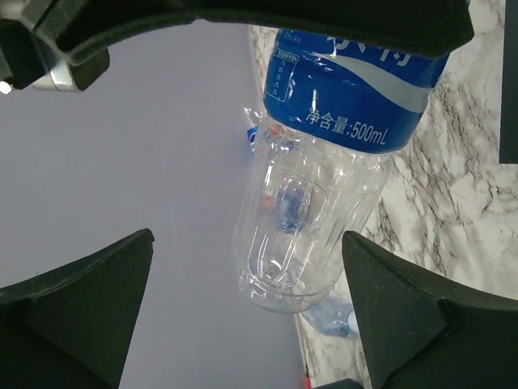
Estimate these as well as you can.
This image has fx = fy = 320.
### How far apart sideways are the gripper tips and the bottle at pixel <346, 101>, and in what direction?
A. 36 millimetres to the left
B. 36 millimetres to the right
B.

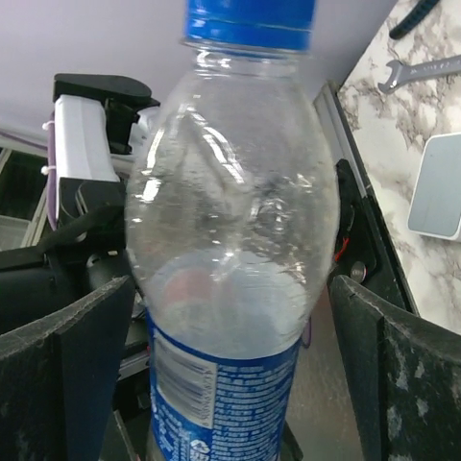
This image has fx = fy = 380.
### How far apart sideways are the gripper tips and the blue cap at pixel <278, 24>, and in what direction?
13 millimetres to the right

